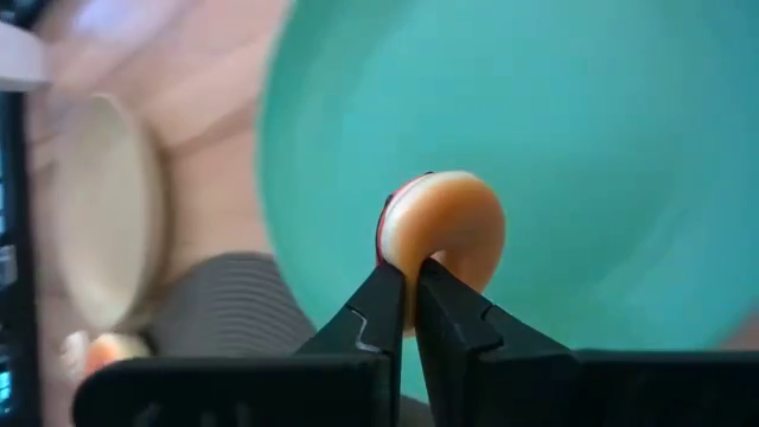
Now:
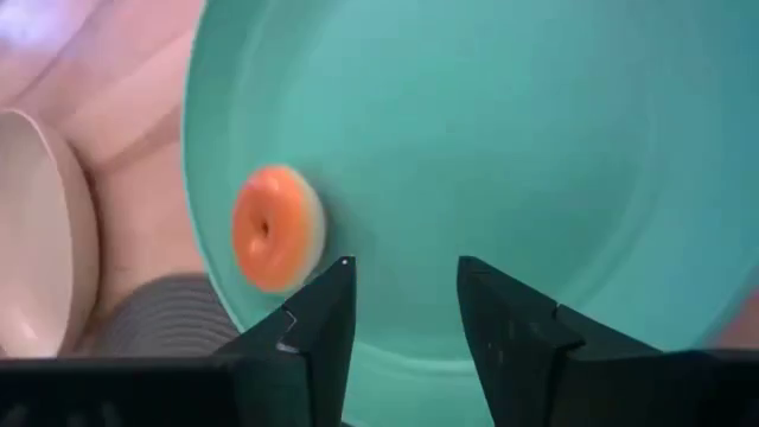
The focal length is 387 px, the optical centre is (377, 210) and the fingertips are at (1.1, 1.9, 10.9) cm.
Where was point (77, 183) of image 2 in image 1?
[152, 162]
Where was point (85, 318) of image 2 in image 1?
[152, 284]
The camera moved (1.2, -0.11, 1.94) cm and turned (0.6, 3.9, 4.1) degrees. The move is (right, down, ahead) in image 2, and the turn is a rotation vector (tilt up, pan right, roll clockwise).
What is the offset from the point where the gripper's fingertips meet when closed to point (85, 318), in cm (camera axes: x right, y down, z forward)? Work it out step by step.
Match in image 1: (152, 284)
Lens distortion: small
Without the rotation = (152, 284) rotated by (-0.6, -3.9, -4.1) degrees = (121, 309)
Shift in x = 121 - 85 = 36 px
Pixels from centre = 121 - 377 = -256 px
Depth = (focal length × move right - pixels from centre × move ahead) / shift = (387 × 1.2 - (-256) × 1.94) / 36 = (464.4 - (-496.64)) / 36 = 961.04 / 36 = 26.7 cm
Right of the camera ≈ -20.4 cm
Down from the camera ≈ 7.6 cm
Offset = (right, down, depth) - fingertips = (-20.4, 7.6, 26.7) - (1.1, 1.9, 10.9) = (-21.5, 5.7, 15.8) cm
Is that point where the fingertips would close? no
